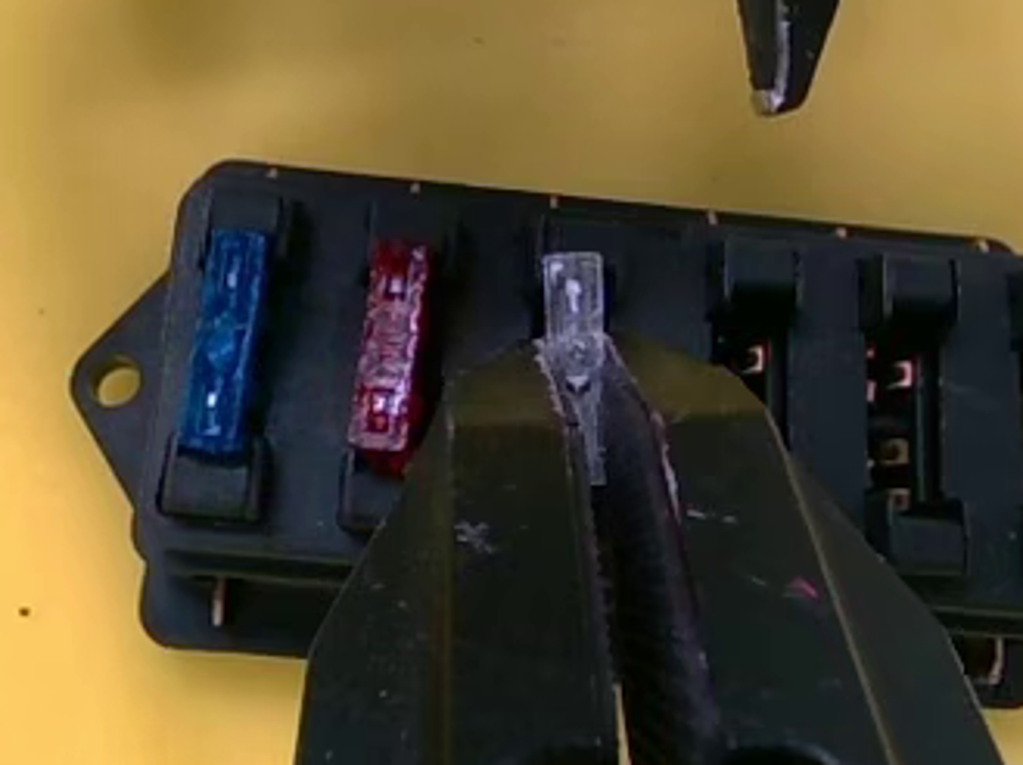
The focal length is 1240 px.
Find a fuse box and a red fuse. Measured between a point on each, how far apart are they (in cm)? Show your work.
Fuse box: pixel (666, 278), depth: about 12.6 cm
Red fuse: pixel (393, 356), depth: about 11.8 cm
Gap across the image: about 2.9 cm
Depth gap = 12.6 - 11.8 = 0.8 cm
Straight-line distance = sqrt(gap across the image^2 + depth gap^2) = sqrt(2.9^2 + 0.8^2) = 3.0 cm
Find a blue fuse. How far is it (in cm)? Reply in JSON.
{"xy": [231, 362], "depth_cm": 11.6}
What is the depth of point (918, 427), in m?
0.128
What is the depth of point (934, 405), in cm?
12.8
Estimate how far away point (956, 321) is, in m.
0.129
